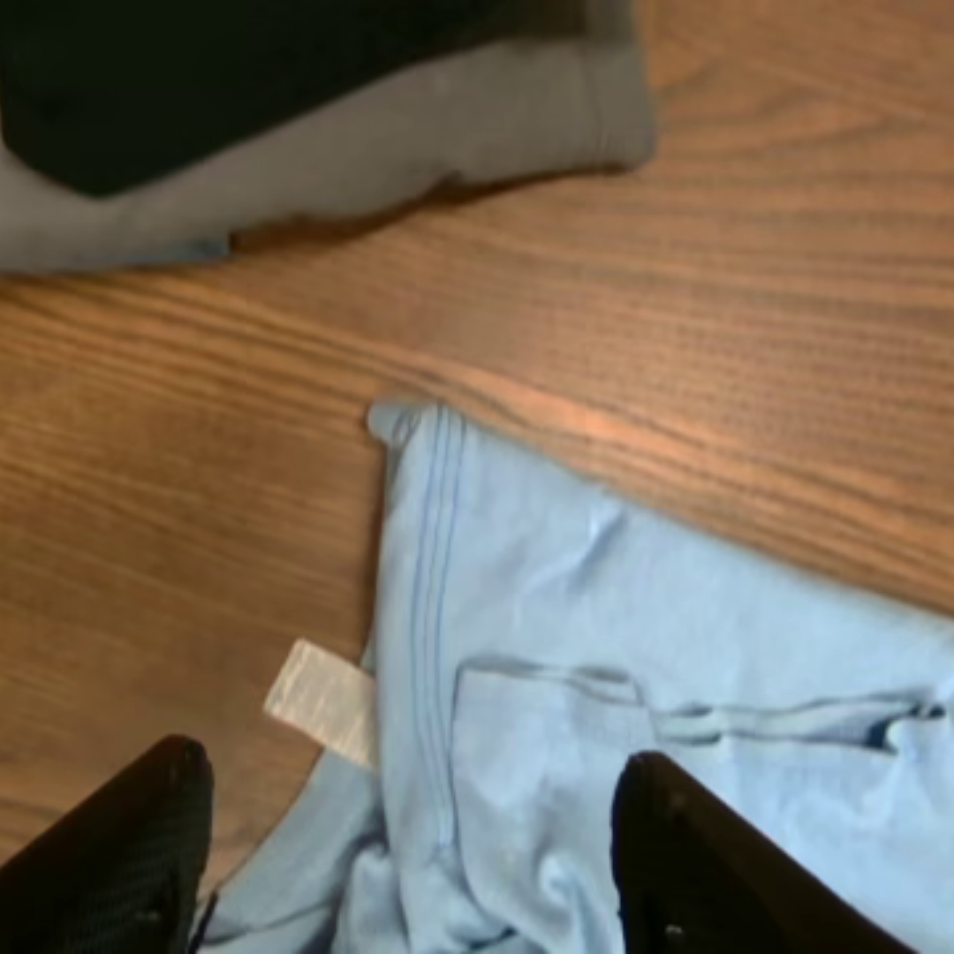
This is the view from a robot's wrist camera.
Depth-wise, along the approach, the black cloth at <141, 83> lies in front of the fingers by 13.8 centimetres.
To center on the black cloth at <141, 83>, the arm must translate left.
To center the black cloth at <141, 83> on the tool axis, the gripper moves 6.1 centimetres to the left and 6.7 centimetres up.
